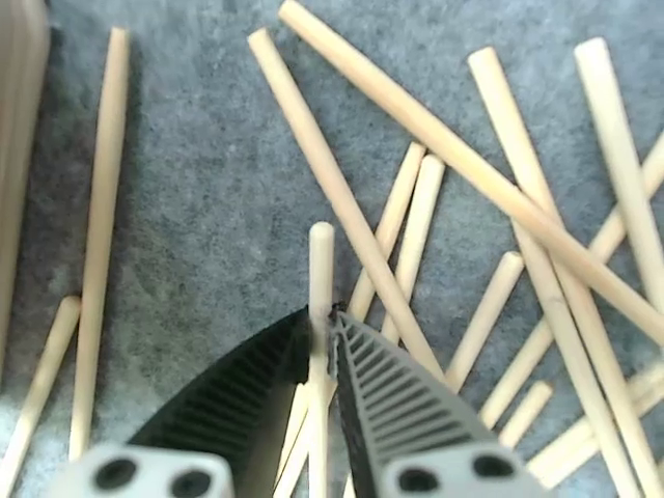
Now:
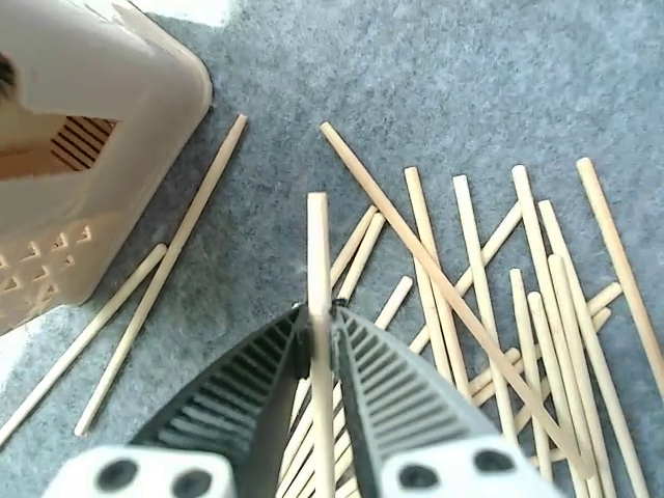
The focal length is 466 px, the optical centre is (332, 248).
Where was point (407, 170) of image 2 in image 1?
[473, 58]
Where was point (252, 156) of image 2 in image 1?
[167, 107]
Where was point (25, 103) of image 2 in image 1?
out of view
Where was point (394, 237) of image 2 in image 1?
[467, 191]
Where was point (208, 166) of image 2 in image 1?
[92, 148]
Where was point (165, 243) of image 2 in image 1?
[75, 292]
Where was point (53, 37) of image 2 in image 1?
out of view
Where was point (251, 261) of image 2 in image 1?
[227, 289]
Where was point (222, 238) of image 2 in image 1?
[166, 262]
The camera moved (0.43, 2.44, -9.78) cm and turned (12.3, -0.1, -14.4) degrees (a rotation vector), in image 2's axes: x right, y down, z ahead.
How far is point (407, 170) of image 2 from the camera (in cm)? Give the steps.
Match in image 1: (473, 58)
Lens distortion: small
With the camera's turn undone = (473, 58) rotated by (-12.3, 0.1, 14.4) degrees = (495, 204)
Shift in x = 495 - 407 = 88 px
Pixels from centre = 495 - 332 = 163 px
Depth = (focal length · move right - pixels from centre · move ahead) / shift = (466 · 0.43 - 163 · (-9.78)) / 88 = (200.38 - (-1594.14)) / 88 = 1794.52 / 88 = 20.4 cm
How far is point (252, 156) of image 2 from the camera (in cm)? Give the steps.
Match in image 1: (167, 107)
Lens distortion: small
With the camera's turn undone = (167, 107) rotated by (-12.3, 0.1, 14.4) degrees = (202, 176)
Shift in x = 202 - 252 = -50 px
Pixels from centre = 202 - 332 = -130 px
Depth = (focal length · move right - pixels from centre · move ahead) / shift = (466 · 0.43 - (-130) · (-9.78)) / (-50) = (200.38 - 1271.4) / (-50) = -1071.02 / (-50) = 21.4 cm
